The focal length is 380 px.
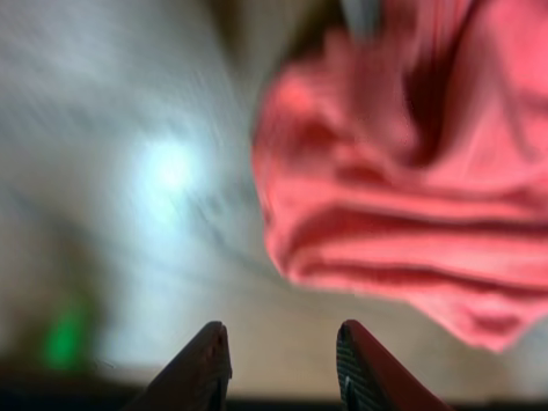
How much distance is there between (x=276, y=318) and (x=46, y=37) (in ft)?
0.565

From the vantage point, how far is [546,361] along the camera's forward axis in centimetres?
34.9

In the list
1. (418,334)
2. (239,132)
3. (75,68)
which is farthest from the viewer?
(418,334)

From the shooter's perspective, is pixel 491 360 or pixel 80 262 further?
pixel 491 360

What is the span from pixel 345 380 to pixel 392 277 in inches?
4.86

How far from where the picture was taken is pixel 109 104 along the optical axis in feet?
0.395

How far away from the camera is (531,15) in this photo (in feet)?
0.382

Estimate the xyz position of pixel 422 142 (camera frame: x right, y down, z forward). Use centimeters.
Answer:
(5.6, -2.4, 14.1)

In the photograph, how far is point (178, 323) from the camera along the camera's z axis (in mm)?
205

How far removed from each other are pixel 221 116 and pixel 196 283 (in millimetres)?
90

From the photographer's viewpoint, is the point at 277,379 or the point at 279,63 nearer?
the point at 279,63

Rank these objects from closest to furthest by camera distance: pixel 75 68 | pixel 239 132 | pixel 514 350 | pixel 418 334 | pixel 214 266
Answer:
pixel 75 68
pixel 239 132
pixel 214 266
pixel 418 334
pixel 514 350

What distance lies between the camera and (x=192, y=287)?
0.614 feet

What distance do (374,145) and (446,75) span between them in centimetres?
3.4

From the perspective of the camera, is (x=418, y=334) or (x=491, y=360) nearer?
(x=418, y=334)

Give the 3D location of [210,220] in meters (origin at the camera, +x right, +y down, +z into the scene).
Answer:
(-0.027, 0.006, 0.160)

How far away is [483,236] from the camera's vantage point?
18.7cm

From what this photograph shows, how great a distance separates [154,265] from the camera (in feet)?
0.564

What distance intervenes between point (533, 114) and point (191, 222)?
0.456 ft

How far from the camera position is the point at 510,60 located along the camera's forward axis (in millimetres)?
124

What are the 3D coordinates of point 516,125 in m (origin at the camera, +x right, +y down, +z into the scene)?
(0.091, -0.030, 0.138)

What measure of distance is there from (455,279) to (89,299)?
19.4 centimetres

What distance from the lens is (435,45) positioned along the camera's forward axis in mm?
122
